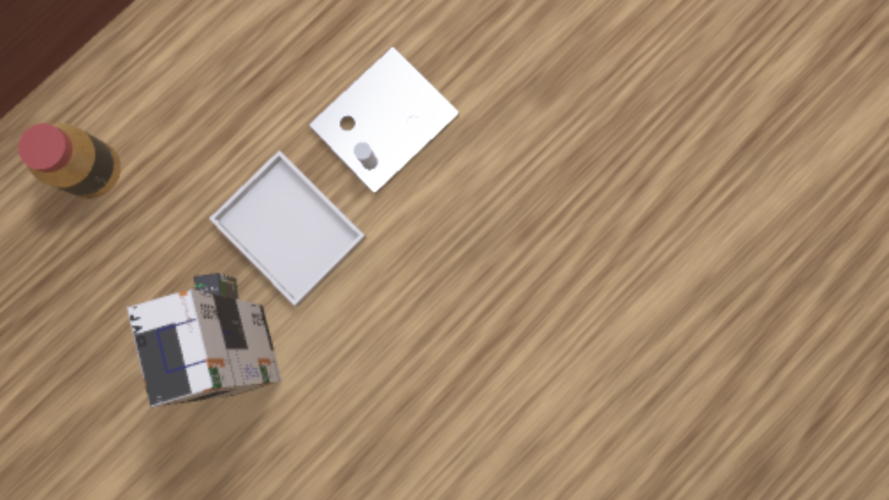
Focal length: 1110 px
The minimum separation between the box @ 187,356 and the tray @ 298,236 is 1.7 centimetres.
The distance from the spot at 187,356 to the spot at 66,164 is 20.3 centimetres.
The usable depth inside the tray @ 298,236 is 1.3 centimetres.
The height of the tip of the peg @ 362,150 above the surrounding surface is 4.5 centimetres.
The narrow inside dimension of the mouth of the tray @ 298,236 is 6.3 centimetres.
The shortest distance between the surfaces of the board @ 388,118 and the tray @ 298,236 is 2.6 centimetres.
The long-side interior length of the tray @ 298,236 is 8.1 centimetres.
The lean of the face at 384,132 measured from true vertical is 90°.
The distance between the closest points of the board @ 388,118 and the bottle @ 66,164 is 13.8 centimetres.
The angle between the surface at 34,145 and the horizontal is 0°.
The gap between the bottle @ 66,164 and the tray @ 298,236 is 7.7 centimetres.
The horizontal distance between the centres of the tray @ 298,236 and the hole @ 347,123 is 8.5 centimetres.
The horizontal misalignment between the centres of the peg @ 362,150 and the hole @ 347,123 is 3.3 centimetres.
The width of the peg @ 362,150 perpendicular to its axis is 1.2 centimetres.
